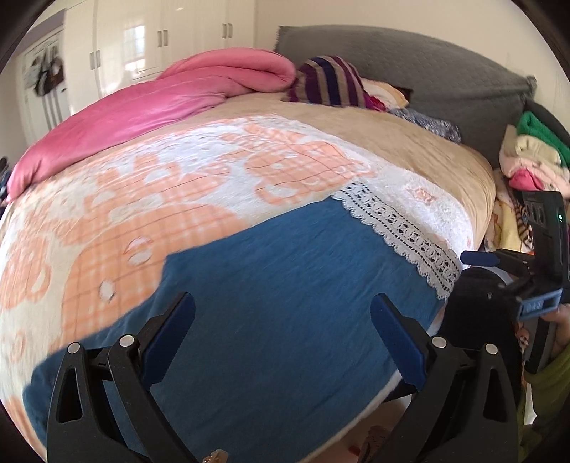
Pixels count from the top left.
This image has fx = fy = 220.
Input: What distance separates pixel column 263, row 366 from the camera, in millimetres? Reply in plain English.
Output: Around 155 millimetres.
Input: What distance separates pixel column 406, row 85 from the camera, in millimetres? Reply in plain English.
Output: Around 917 millimetres.
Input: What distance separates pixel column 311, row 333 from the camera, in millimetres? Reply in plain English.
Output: Around 178 millimetres.
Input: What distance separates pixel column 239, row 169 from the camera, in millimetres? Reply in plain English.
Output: Around 387 millimetres.
